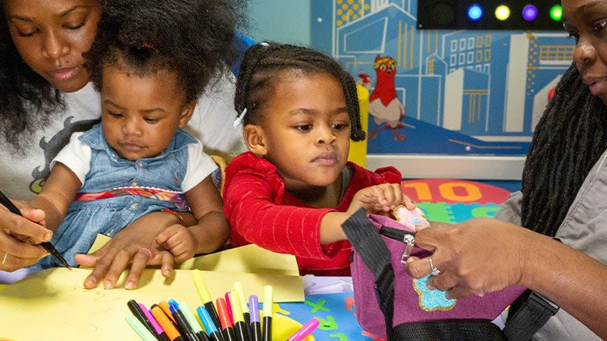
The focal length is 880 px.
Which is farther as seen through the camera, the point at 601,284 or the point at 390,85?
the point at 390,85

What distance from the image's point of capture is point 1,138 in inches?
69.9

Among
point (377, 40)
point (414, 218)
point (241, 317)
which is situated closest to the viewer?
point (241, 317)

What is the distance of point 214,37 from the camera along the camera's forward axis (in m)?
1.78

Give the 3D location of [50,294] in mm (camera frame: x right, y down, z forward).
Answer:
(-411, 202, 1423)

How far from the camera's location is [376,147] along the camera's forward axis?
14.8ft

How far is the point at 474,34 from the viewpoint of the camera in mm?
4286

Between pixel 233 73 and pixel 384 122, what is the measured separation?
8.21 feet

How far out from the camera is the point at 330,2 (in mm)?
4275

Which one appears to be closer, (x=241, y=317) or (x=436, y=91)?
(x=241, y=317)

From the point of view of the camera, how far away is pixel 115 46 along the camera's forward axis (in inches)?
65.4

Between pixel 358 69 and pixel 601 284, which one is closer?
pixel 601 284

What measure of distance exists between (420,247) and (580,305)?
0.22 meters

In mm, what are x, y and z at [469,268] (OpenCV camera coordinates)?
(220, 131, 1164)

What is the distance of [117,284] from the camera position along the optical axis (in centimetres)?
146

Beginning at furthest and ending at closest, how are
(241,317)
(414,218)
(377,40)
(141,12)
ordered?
(377,40) > (141,12) > (414,218) > (241,317)

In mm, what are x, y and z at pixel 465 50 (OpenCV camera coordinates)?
(800, -592, 4314)

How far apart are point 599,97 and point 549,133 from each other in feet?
0.67

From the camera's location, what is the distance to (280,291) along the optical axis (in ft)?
4.72

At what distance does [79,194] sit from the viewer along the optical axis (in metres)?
1.72

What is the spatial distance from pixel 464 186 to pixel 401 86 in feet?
2.01

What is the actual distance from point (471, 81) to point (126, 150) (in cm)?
295

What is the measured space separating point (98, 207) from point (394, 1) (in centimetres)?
283
